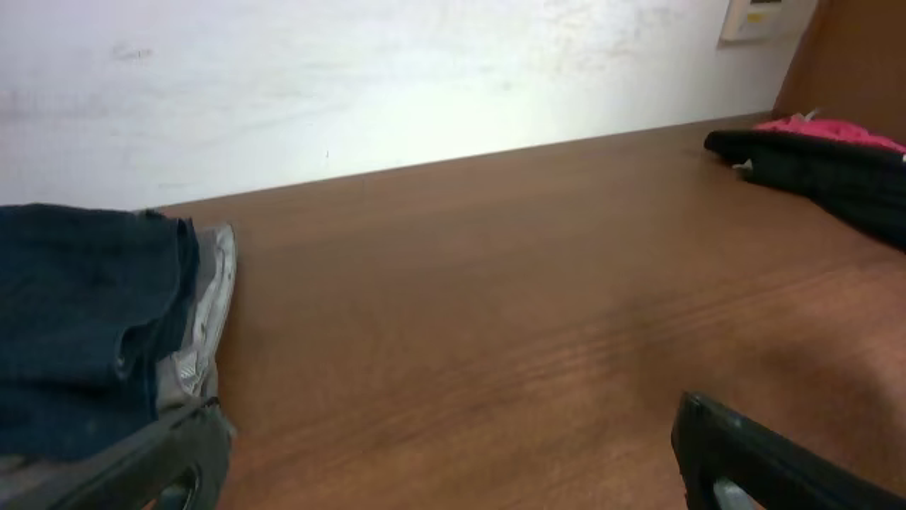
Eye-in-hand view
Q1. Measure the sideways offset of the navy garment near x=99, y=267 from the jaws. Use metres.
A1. 0.259 to the left

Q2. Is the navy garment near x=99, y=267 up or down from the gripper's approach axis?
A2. down

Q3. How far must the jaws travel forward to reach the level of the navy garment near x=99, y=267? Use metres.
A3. 0.223

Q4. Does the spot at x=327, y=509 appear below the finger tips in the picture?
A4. yes

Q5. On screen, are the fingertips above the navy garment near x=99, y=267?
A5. no

